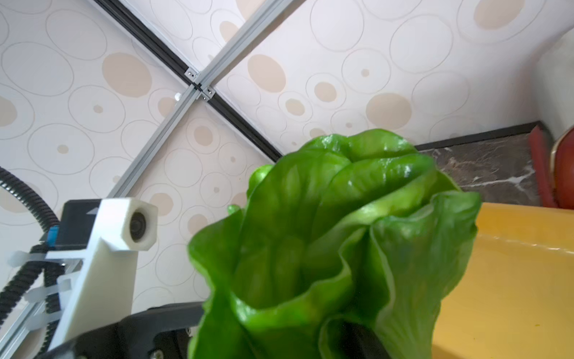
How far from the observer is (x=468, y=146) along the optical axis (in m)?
0.49

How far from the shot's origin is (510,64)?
1.314 ft

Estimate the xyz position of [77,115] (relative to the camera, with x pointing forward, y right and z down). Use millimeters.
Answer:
(576, -470, -133)

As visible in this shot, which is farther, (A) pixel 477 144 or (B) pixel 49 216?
(A) pixel 477 144

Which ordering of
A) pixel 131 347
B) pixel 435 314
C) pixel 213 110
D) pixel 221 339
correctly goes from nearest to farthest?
pixel 221 339 → pixel 435 314 → pixel 131 347 → pixel 213 110

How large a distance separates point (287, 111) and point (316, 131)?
4.10 inches

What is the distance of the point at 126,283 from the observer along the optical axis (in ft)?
0.56

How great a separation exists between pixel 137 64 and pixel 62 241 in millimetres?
652

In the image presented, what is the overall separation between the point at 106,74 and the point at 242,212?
71.7cm

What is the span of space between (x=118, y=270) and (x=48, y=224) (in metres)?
0.06

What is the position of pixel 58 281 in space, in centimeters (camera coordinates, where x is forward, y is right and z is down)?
(15.4, -14.0, 5.9)

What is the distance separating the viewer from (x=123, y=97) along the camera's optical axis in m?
0.64

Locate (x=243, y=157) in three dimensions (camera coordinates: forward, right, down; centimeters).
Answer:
(84.2, -14.5, -6.7)

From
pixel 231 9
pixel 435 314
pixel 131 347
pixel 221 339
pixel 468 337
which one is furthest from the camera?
pixel 231 9

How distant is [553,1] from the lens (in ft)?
1.07

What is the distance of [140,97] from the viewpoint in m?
0.66

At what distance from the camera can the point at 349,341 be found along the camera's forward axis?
7.6 cm

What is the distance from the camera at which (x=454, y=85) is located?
1.529ft

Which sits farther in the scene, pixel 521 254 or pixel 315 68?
pixel 315 68

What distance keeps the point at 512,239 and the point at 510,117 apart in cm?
24.8

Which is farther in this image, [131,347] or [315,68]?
[315,68]

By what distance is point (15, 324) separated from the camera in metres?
0.46

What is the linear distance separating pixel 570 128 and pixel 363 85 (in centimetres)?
36.4
